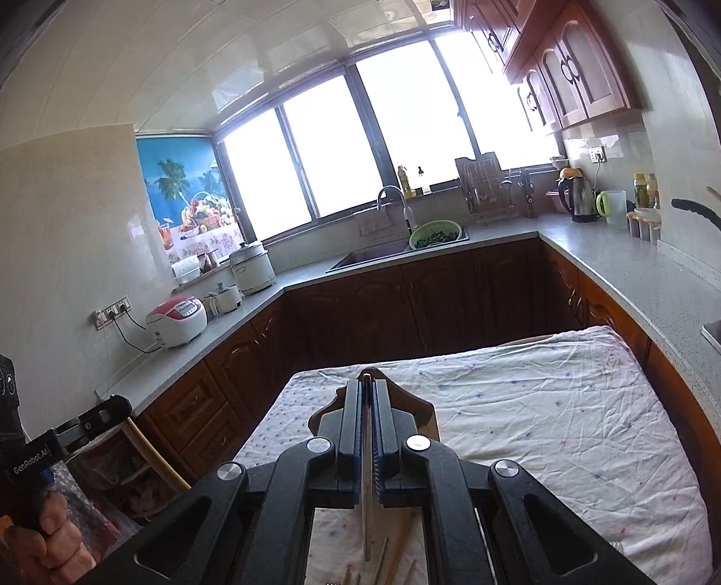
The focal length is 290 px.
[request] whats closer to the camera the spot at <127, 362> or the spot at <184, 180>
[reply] The spot at <127, 362>
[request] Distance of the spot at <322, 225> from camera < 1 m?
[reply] No
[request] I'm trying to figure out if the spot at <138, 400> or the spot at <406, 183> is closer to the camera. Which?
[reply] The spot at <138, 400>
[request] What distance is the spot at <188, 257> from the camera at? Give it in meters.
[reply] 1.82 m
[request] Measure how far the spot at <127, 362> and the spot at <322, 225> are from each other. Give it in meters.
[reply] 1.62 m
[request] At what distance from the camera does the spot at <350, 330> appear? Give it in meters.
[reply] 1.67 m
